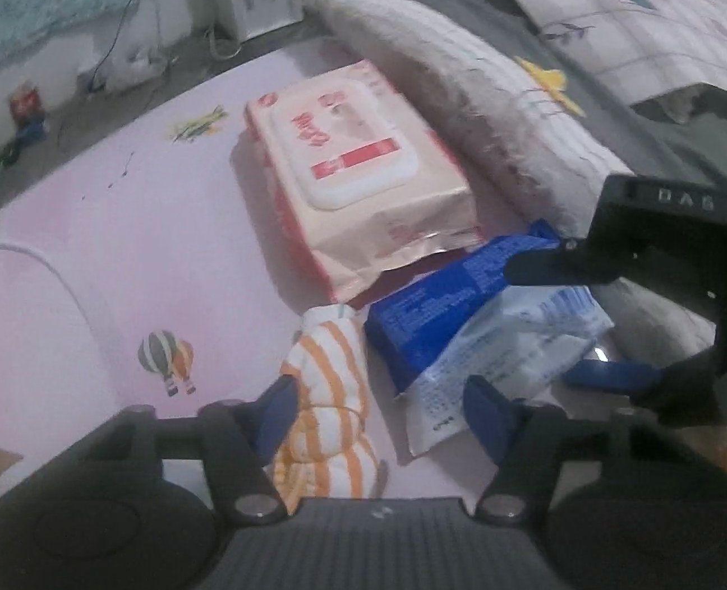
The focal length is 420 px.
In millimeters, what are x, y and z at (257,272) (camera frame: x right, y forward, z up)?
(-72, 278, 15)

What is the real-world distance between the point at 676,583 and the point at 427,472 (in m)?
0.184

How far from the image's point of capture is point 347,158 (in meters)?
0.254

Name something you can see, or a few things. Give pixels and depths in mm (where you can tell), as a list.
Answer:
- pink wipes pack (355,184): 245 mm
- blue-and-white soft pack (489,330): 195 mm
- orange-striped white cloth roll (330,408): 195 mm
- white cable (5,246)
- thick white quilt roll (489,117): 245 mm

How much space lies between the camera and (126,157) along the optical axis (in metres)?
0.345

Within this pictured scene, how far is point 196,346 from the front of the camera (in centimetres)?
25.7

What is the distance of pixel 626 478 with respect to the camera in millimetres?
60

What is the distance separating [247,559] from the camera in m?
0.049

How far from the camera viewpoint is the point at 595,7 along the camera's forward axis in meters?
0.296

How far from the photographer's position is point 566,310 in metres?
0.193

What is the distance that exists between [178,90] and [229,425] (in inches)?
53.54

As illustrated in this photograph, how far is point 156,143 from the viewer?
0.349 m

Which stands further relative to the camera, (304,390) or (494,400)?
(304,390)

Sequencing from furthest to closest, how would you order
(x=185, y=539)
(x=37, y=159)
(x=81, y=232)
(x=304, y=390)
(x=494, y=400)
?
(x=37, y=159), (x=81, y=232), (x=304, y=390), (x=494, y=400), (x=185, y=539)

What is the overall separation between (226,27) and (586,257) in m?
1.553

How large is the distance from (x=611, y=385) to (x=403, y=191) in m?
0.162

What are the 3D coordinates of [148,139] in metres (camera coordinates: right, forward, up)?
(-0.211, 0.353, 0.149)
